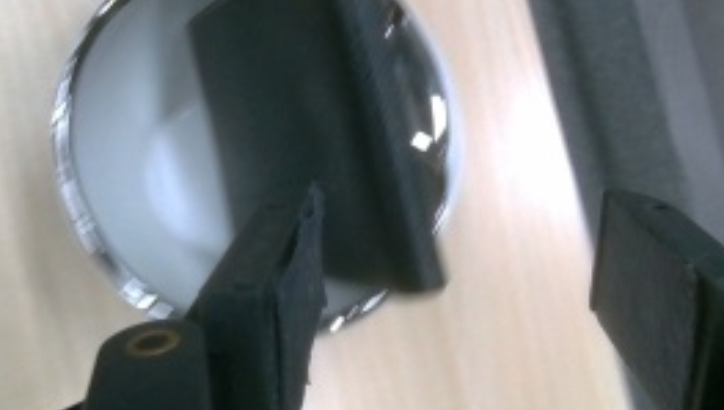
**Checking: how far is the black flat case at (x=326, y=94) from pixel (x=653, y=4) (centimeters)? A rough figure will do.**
169

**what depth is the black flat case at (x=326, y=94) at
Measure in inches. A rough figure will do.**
6

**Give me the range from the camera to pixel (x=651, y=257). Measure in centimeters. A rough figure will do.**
8

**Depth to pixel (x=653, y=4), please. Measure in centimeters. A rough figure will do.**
155

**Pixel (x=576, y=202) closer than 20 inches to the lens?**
Yes.

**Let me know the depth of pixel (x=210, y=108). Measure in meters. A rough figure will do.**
0.23

